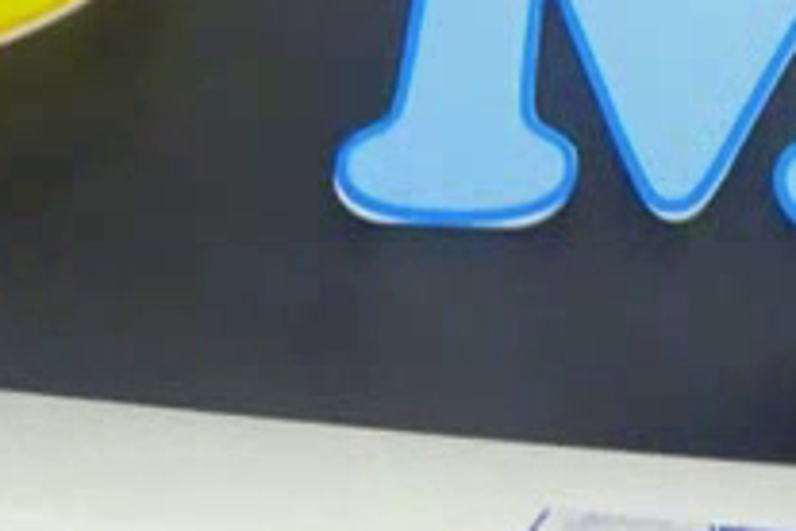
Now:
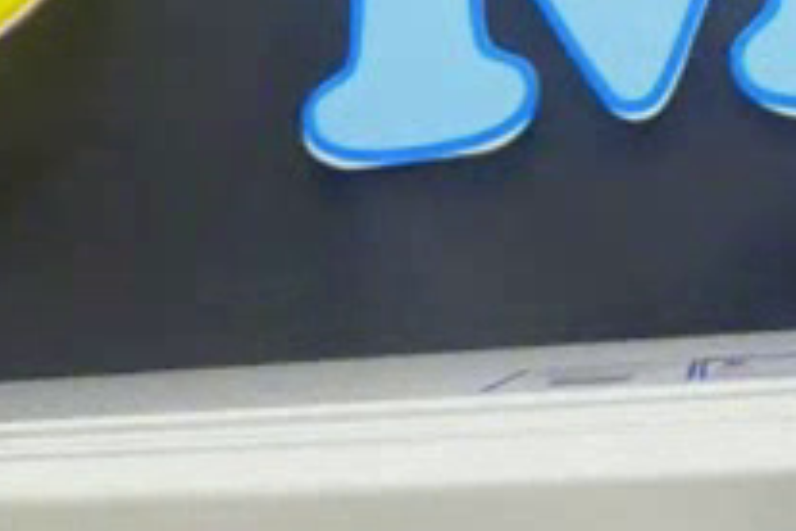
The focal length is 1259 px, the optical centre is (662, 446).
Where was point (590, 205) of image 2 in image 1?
[612, 299]
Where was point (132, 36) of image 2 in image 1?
[178, 46]
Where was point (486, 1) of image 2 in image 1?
[540, 72]
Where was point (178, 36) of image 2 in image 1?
[225, 55]
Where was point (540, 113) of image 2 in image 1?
[576, 197]
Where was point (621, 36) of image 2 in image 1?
[668, 131]
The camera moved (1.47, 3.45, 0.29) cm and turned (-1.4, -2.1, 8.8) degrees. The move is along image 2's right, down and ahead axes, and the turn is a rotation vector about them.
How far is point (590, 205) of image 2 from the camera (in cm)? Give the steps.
In image 1: (612, 299)
Lens distortion: too large to triangulate
Depth by eye: about 53.0 cm
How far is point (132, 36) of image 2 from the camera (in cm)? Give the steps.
In image 1: (178, 46)
Lens distortion: too large to triangulate
Depth by eye: about 54.0 cm
